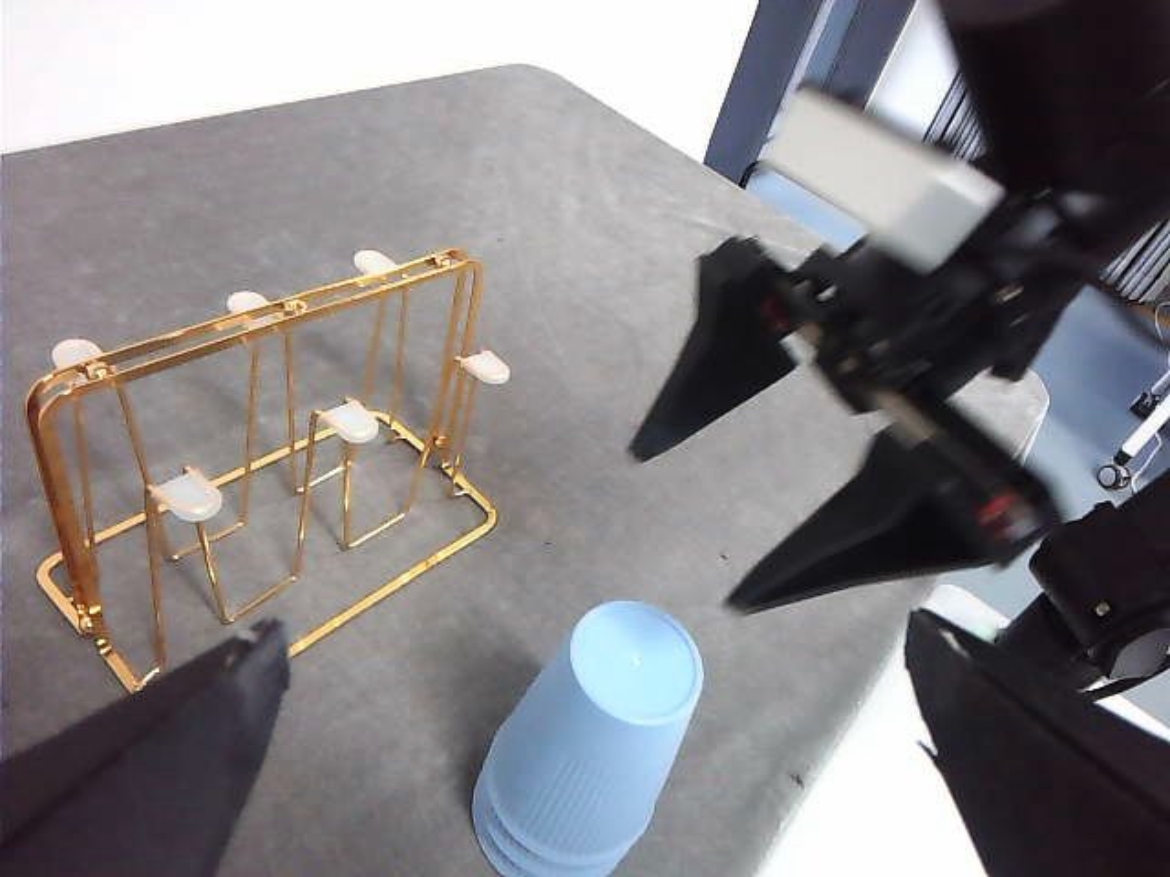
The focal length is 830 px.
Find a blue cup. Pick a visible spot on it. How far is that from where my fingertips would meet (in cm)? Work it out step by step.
Where the fingertips would meet: pixel (605, 638), depth ~ 12.3 cm
Blue cup: pixel (582, 753), depth ~ 33.6 cm
Ahead = object depth - fingertip depth = 33.6 - 12.3 = 21.3 cm
Right of the fingertips ~ -0.8 cm
Down from the fingertips ~ 9.7 cm
Distance = sqrt(ahead**2 + right**2 + down**2) = sqrt(21.3**2 + (-0.8)**2 + 9.7**2) = 23.4 cm
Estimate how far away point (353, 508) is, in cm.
53.5
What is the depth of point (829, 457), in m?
0.711
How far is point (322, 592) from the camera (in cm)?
48.6
